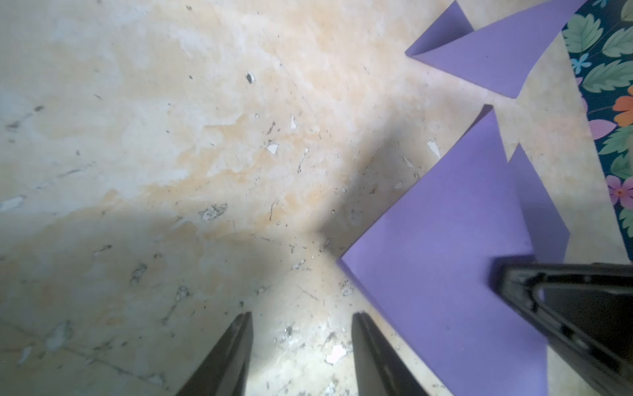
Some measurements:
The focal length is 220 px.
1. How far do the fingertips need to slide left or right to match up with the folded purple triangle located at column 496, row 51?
right: 19.9 cm
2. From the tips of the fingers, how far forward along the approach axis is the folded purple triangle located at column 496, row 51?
approx. 20.9 cm
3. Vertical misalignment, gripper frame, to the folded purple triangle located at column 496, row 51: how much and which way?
up: 11.2 cm
